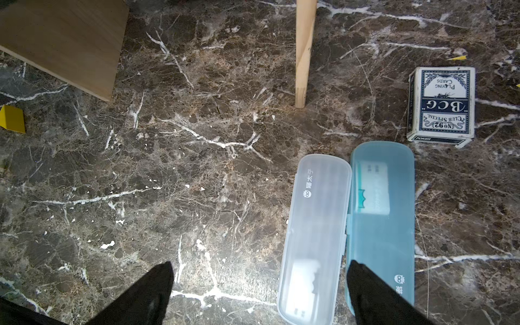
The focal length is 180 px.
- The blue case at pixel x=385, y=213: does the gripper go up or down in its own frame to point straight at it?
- Go down.
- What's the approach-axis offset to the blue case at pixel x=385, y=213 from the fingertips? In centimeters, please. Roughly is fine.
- 13 cm from the fingertips.
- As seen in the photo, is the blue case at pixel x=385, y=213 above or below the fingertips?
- In the photo, the blue case at pixel x=385, y=213 is above the fingertips.
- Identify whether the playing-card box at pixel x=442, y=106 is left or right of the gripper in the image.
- Hmm, right.
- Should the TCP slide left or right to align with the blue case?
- Right for the blue case.
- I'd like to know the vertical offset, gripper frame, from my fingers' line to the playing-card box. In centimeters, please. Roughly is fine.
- Jog 5 cm up.
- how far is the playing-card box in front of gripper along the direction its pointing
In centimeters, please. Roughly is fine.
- 19 cm in the pointing direction.
